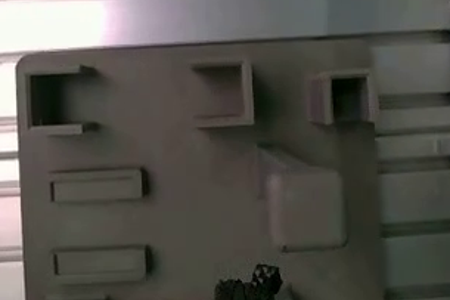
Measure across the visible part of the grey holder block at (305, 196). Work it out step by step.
Actual span ≈ 2.8 cm
Endpoints: (268, 200), (343, 193)
Span in pixels = √((343 − 268)² + (200 − 193)²) = 75 px
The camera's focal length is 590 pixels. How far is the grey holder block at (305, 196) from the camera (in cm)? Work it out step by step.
Distance = focal length × actual span ÷ span in pixels = 590 × 2.8 ÷ 75 = 22.0 cm
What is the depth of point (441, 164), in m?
0.368
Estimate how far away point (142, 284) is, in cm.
35.2
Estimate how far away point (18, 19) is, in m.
0.364
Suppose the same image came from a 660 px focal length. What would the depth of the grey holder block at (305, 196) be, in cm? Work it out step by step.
Distance = focal length × actual span ÷ span in pixels = 660 × 2.8 ÷ 75 = 24.6 cm
